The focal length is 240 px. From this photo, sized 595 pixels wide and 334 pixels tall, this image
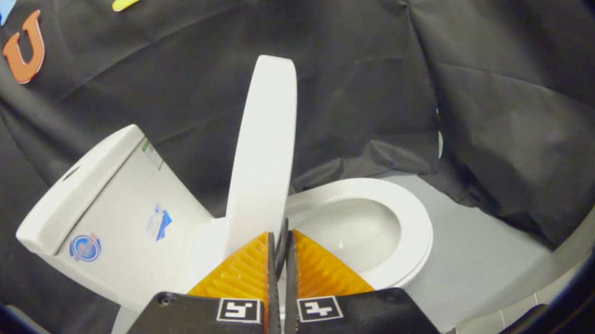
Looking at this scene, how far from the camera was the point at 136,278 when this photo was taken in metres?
0.257

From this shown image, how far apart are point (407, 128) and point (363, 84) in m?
0.320

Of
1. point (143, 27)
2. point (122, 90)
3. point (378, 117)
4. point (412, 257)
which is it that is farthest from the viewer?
point (378, 117)

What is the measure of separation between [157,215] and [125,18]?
2.472ft

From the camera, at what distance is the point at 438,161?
38.43 inches

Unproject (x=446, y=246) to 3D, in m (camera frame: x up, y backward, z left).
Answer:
(-0.332, -0.657, -0.519)

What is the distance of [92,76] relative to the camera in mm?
560

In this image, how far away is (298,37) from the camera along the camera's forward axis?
0.724 meters

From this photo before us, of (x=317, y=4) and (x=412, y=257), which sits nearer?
(x=412, y=257)

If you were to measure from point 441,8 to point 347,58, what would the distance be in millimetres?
447

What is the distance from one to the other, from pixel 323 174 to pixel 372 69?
1.965ft

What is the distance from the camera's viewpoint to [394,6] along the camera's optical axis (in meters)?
0.595

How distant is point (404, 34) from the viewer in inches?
26.63

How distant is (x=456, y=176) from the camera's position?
88.0 centimetres

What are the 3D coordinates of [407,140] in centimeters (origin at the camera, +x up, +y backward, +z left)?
(12.9, -104.5, -53.0)

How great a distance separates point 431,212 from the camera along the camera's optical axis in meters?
0.801

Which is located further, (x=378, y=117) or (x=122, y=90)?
(x=378, y=117)
